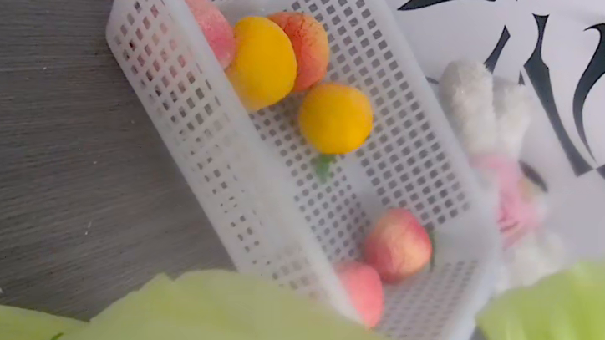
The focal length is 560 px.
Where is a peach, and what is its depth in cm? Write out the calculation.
Position in the image: (398, 246)
Edge pixels: (376, 222), (418, 271)
Span in the image = √((418 − 376)² + (271 − 222)²) = 65 px
True span ≈ 5.5 cm
Distance = focal length × true span / span in the image = 560 × 5.5 / 65 = 47.4 cm
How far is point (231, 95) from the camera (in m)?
0.323
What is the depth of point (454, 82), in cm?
68.9
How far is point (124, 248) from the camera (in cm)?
34.6
